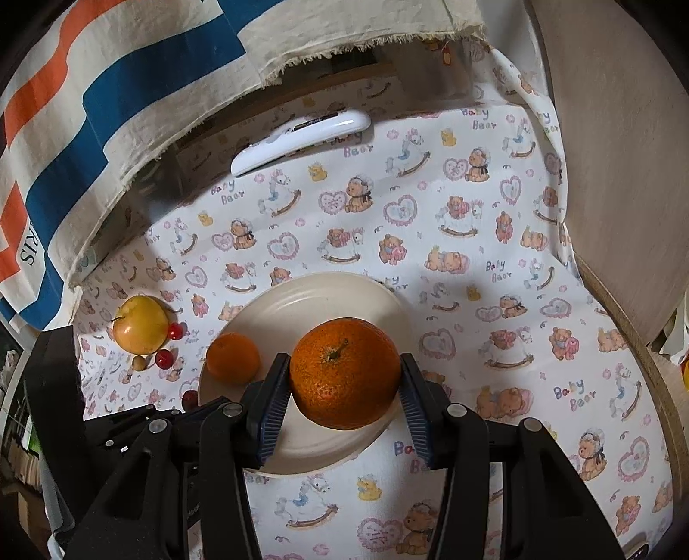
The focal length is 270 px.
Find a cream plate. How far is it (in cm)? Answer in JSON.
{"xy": [285, 312], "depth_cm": 26.9}
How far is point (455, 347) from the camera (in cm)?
20.5
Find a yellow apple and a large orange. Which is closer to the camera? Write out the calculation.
Yellow apple: at (140, 323), depth ≈ 27.8 cm
Large orange: at (345, 370), depth ≈ 9.6 cm
Comparison: 9.6 < 27.8
Closer to the camera: large orange
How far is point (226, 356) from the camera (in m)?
0.207
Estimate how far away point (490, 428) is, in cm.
6.8
